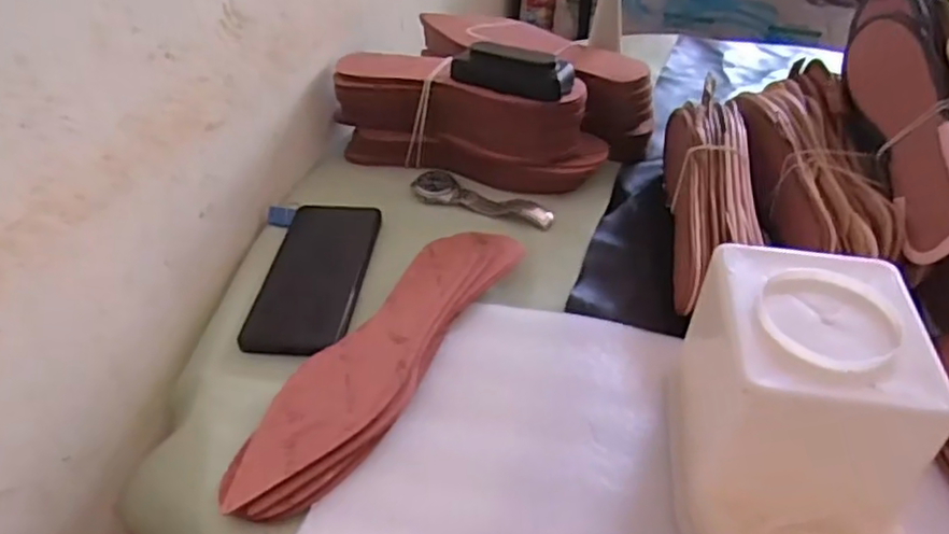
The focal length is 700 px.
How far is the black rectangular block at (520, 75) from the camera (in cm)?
62.4
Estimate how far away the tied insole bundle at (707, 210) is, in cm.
55.8
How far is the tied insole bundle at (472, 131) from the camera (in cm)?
67.1
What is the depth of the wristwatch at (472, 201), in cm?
62.9
